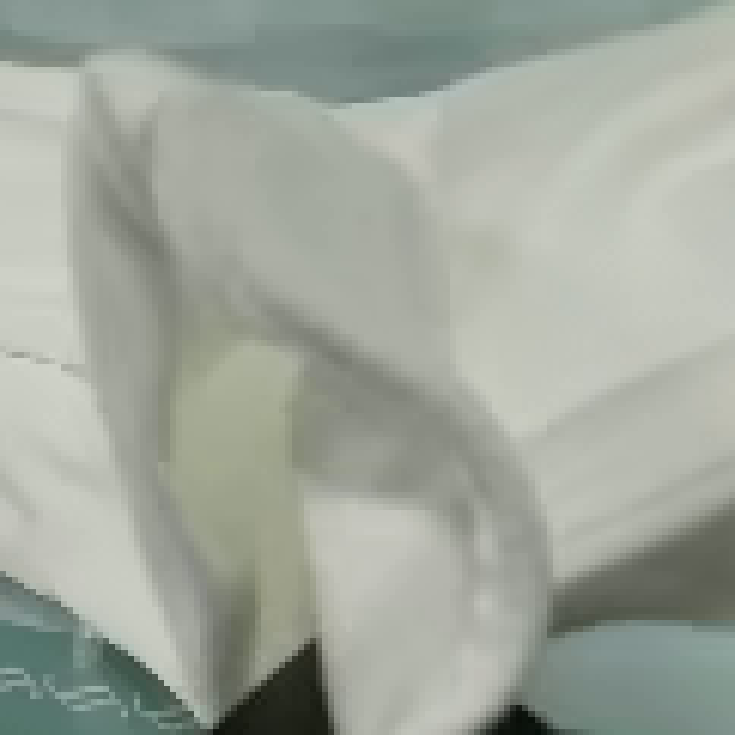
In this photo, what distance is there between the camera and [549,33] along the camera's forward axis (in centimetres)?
33.5

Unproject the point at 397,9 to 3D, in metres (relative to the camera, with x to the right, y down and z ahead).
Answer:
(0.008, -0.091, 0.357)

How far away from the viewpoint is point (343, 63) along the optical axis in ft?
1.199

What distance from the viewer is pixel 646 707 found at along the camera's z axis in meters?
0.329

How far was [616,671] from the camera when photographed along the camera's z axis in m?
0.333

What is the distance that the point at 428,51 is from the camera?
35.3 centimetres

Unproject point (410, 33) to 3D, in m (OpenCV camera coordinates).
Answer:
(0.011, -0.085, 0.355)

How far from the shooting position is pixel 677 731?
1.068 ft

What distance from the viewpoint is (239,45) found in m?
0.382

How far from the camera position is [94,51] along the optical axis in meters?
0.408

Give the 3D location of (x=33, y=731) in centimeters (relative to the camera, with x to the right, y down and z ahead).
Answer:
(-10.4, 11.4, 43.1)

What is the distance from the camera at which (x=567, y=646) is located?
1.114 ft
